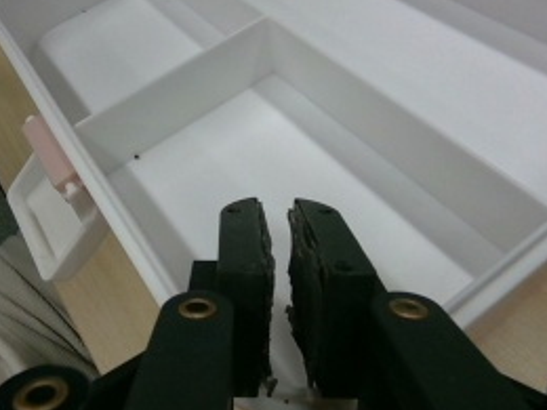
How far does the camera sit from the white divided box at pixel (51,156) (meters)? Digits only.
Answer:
0.130
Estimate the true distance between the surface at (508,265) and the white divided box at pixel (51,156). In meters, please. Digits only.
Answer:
0.119
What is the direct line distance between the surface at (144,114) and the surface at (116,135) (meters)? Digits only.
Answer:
0.011
